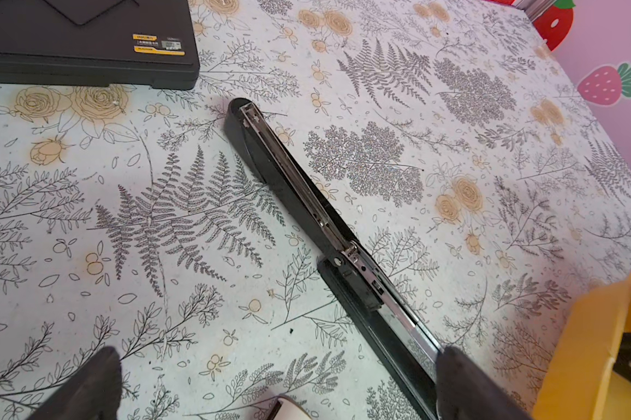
Which way across the photo must the black case near (36, 28) be dragged so that it reaches the yellow bin near (593, 412)? Answer right or left.
right
If the black case near (36, 28) were slid to the yellow bin near (593, 412), which way would it move in the image, down or up?
down
After a forward step of 4 inches, would the gripper's fingertips sit beyond the yellow bin near (593, 412)?
yes
